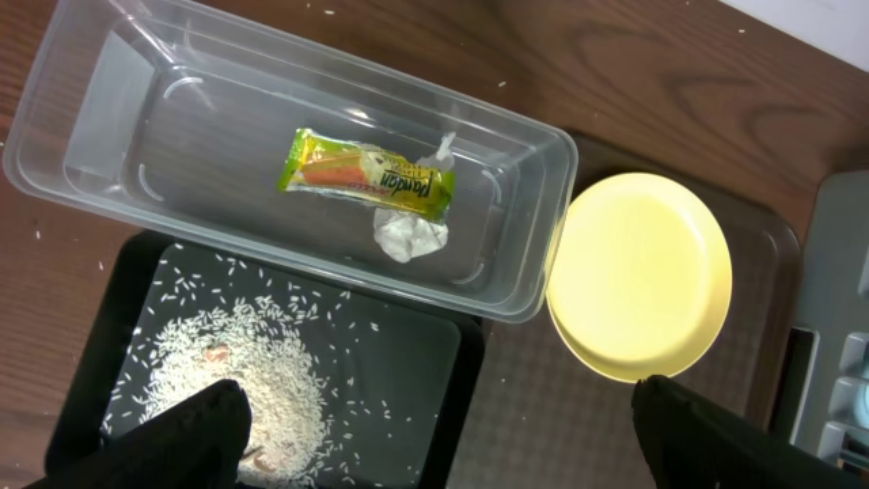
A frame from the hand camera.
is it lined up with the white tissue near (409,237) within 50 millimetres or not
no
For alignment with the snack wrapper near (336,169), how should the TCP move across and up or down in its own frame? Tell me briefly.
The gripper should go 78 millimetres left and 24 millimetres down.
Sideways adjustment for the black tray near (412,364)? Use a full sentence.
Lining my fingers up with the black tray near (412,364) takes a sideways move of 21 millimetres left.
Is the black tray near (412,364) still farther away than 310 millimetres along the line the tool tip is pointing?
no
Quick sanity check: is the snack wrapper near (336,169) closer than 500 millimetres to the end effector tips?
yes
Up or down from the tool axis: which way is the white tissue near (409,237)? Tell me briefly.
Shift down.
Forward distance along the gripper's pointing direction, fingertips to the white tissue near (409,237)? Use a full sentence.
Moving straight along its axis, the tool tip reaches the level of the white tissue near (409,237) after 240 millimetres.
